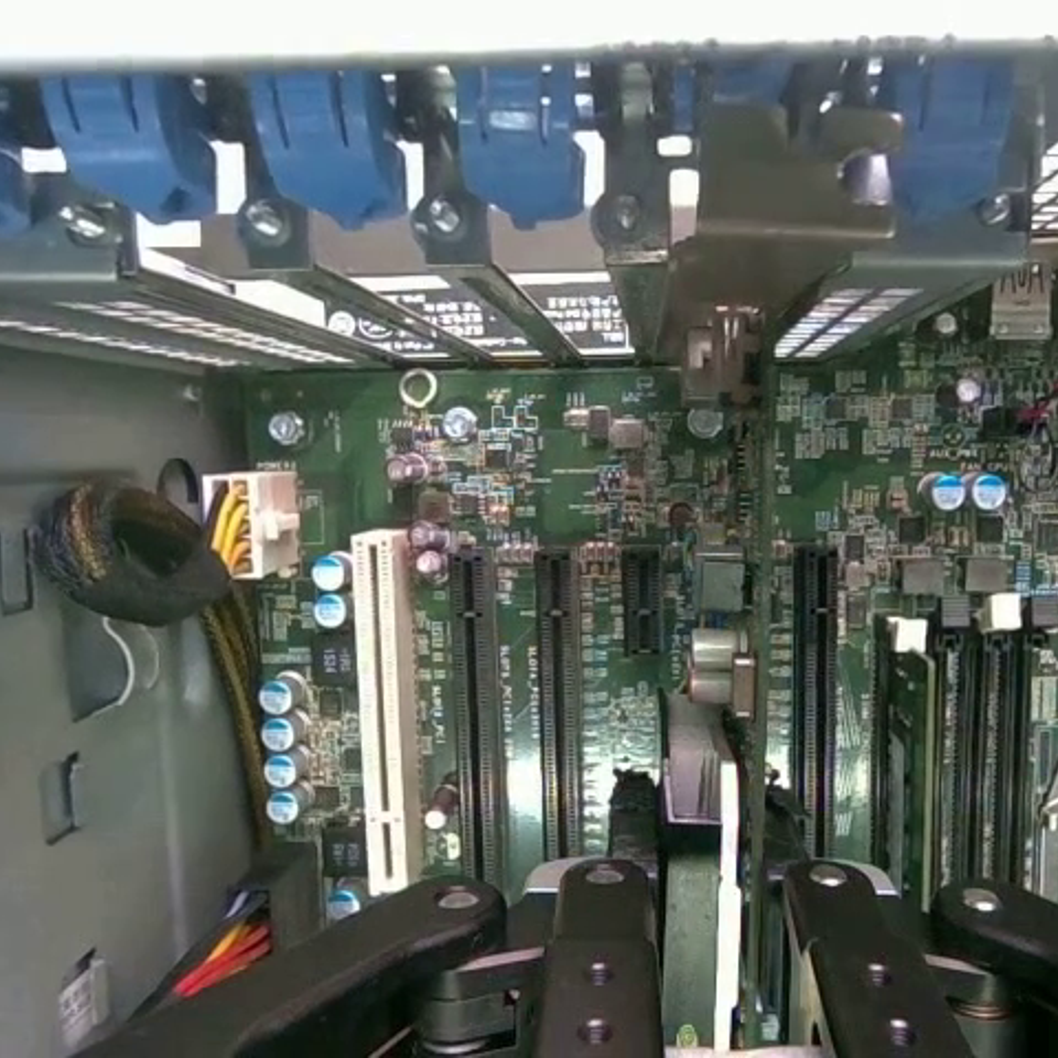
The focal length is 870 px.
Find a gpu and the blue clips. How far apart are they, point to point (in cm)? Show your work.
Gpu: at (704, 772), depth ≈ 13.6 cm
Blue clips: at (320, 135), depth ≈ 8.3 cm
Offset across the image ≈ 8.5 cm
Depth offset = 13.6 - 8.3 = 5.3 cm
Distance = √(offset across the image² + depth offset²) = √(8.5² + 5.3²) = 10.0 cm
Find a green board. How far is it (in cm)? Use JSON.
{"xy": [618, 483], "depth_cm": 20.8}
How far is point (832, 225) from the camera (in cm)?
9.2
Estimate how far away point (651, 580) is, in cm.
20.2
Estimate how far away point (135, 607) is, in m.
0.152
